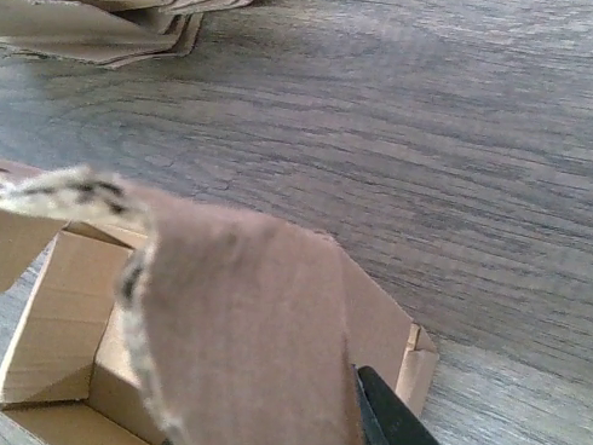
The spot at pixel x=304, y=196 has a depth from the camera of 24.1 centimeters.
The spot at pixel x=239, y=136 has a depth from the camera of 26.8 centimeters.
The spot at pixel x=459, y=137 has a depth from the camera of 21.7 centimeters.
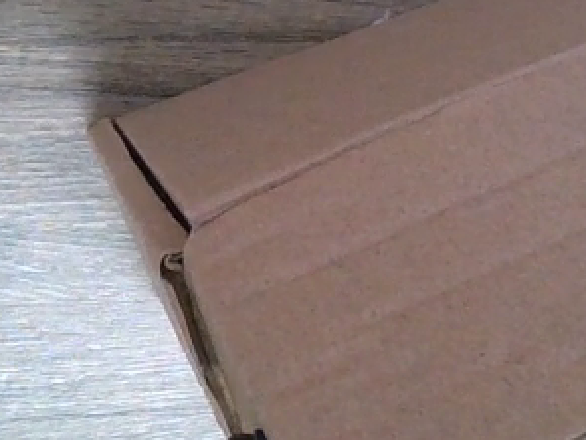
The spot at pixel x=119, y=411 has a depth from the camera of 20.9 centimeters.
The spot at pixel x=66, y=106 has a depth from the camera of 17.8 centimeters.
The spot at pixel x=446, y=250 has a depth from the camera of 10.2 centimeters.
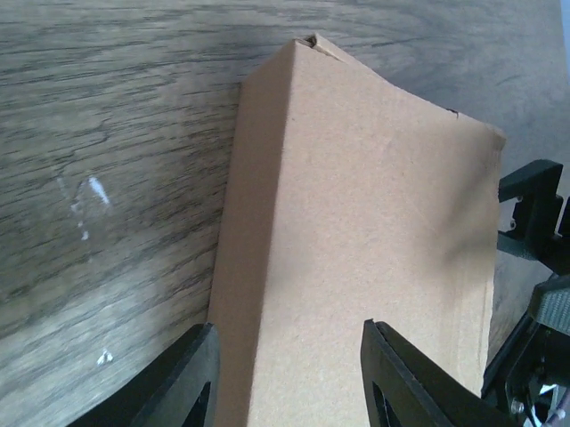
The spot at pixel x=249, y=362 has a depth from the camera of 11.3 centimeters.
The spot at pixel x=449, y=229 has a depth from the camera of 17.3 centimeters.
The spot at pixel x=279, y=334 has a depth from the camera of 11.6 centimeters.
